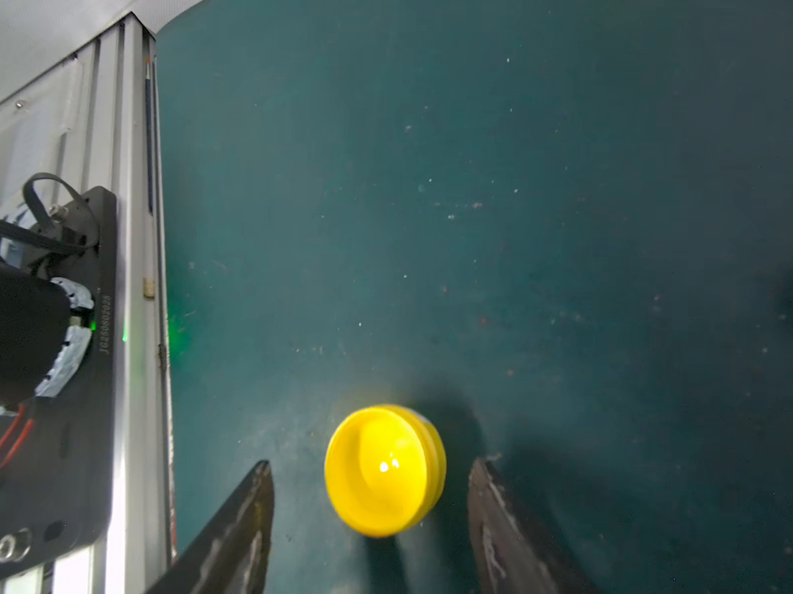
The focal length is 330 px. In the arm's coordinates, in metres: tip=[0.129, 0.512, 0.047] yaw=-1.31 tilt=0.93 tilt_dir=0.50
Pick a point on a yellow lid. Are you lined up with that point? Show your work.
Yellow lid: pixel (384, 473)
Going straight down, the gripper lands at: (366, 480)
Gap right in the image ≈ 0.006 m
Gap up in the image ≈ 0.002 m
Image right, in the arm's axes = (cos(yaw), sin(yaw)) = (cos(-1.31), sin(-1.31)) = (0.258, -0.966)
Image up, in the arm's axes = (-sin(yaw), cos(yaw)) = (0.966, 0.258)
Move = gap right × image right + gap up × image up = 0.006 × (0.258, -0.966) + 0.002 × (0.966, 0.258) = (0.003, -0.005) m
Goal = tip + move = (0.129, 0.512) + (0.003, -0.005) = (0.132, 0.507) m
Distance to move = √(0.003² + (-0.005)²) = 0.006 m
Lined up (within 0.02 m)? 0.006 < 0.02, so yes
